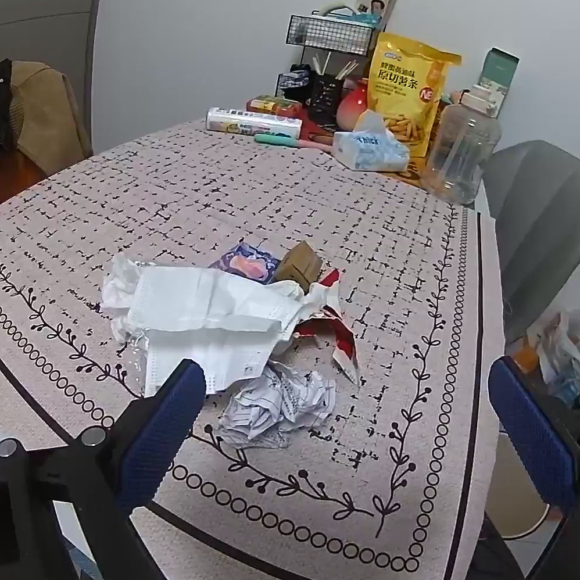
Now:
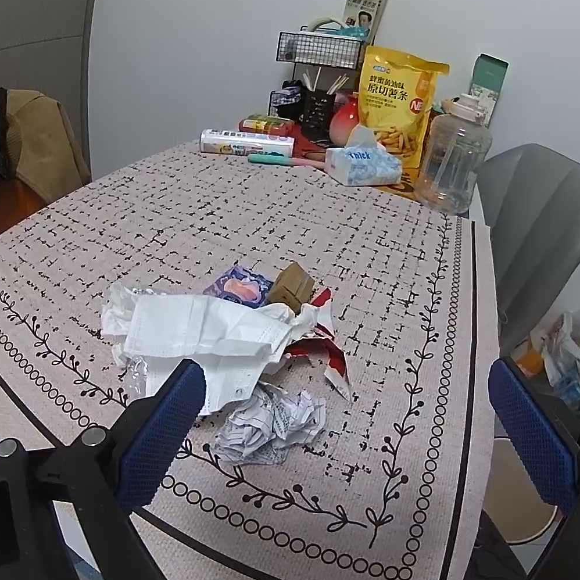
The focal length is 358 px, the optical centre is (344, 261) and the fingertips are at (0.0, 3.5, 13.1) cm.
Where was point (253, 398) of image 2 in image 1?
[261, 378]
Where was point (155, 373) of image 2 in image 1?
[157, 348]
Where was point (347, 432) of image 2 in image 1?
[354, 417]
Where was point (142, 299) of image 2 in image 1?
[147, 271]
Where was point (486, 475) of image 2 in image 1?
[491, 466]
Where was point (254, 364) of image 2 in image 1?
[265, 341]
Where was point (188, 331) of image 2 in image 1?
[195, 305]
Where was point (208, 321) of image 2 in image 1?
[217, 295]
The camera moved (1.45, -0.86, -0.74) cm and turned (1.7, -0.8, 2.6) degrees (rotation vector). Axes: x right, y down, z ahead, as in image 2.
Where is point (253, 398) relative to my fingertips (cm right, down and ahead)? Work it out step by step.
In image 1: (261, 378)
Lens distortion: too large to triangulate
Depth by eye ~ 21.8 cm
Right of the camera ~ -6.0 cm
Down from the camera ~ 9.0 cm
Offset = (right, down, depth) - fingertips = (-6.0, 9.0, 21.8) - (0.0, 3.5, 13.1) = (-6.0, 5.5, 8.7) cm
If I closed now, would that point be between the fingertips? no
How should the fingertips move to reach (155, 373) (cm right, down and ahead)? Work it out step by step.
In image 1: (157, 348)
Lens distortion: too large to triangulate
Depth by eye ~ 22.3 cm
Right of the camera ~ -13.6 cm
Down from the camera ~ 8.0 cm
Offset = (right, down, depth) - fingertips = (-13.6, 8.0, 22.3) - (0.0, 3.5, 13.1) = (-13.6, 4.5, 9.2) cm
If I closed now, would that point be between the fingertips? no
